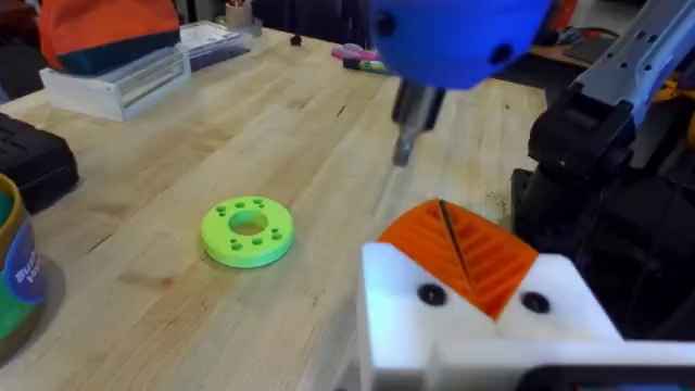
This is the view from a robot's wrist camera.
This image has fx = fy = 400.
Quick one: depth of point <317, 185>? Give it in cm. Approximately 48.4 centimetres
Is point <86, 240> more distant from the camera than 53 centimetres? No
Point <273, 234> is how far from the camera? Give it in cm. Approximately 38.0 centimetres
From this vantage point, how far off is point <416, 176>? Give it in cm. Approximately 52.5 centimetres
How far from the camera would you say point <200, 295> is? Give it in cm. Approximately 33.7 centimetres
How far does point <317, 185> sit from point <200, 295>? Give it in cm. Approximately 19.9 centimetres
